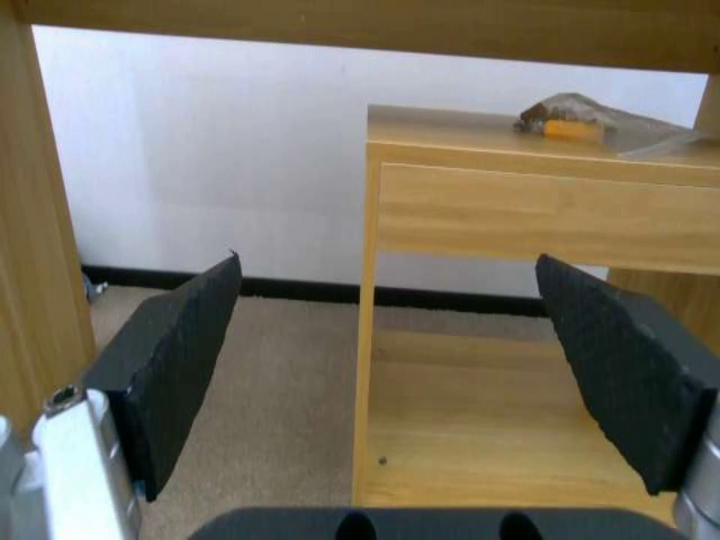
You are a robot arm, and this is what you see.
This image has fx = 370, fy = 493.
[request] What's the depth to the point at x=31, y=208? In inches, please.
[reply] 28.1 in
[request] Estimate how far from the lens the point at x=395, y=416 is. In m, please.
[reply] 0.675 m
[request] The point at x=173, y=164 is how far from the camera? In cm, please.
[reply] 105.0 cm
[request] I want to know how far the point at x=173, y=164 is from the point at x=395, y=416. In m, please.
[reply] 0.833 m
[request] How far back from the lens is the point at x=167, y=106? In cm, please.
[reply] 100.1 cm
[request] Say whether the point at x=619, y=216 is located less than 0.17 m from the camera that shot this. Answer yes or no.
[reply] No
